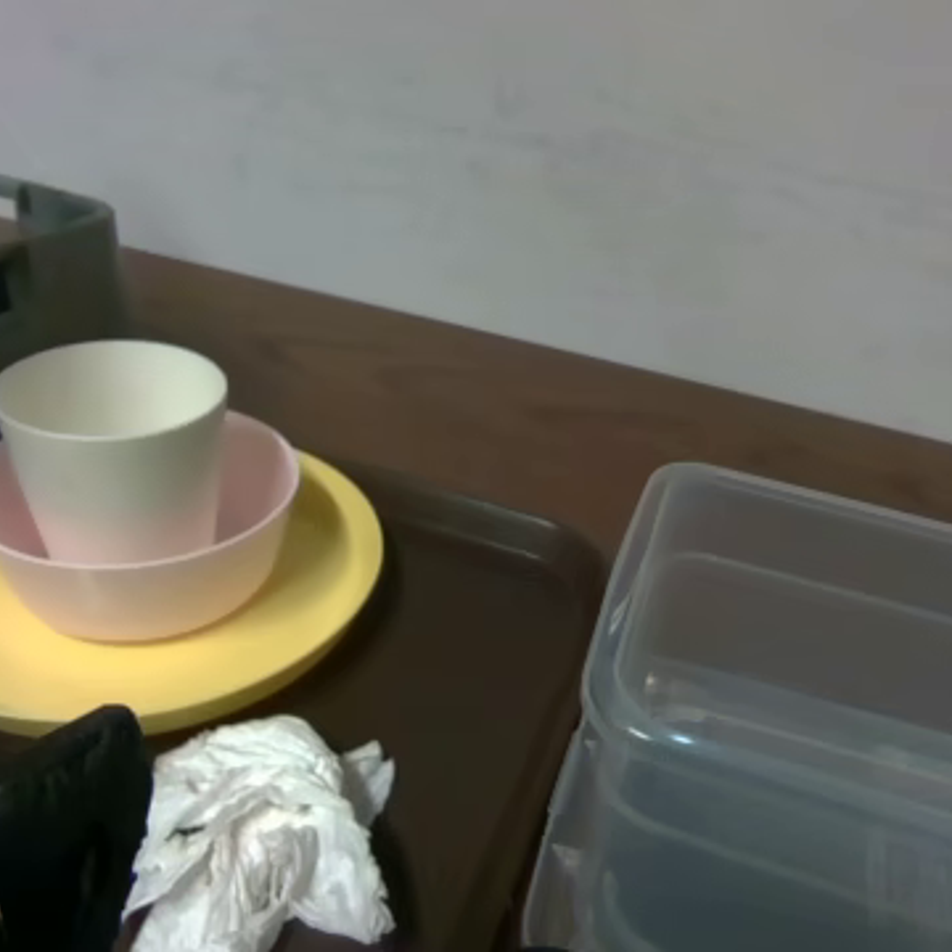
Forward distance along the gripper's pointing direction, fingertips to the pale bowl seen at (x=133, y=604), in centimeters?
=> Only counting the approach direction, the pale bowl seen at (x=133, y=604) is forward of the fingertip plane by 18 cm.
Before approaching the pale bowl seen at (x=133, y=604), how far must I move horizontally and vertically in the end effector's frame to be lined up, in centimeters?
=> To line the gripper up with the pale bowl seen at (x=133, y=604) in its own frame, it should move 15 cm left and 9 cm down.
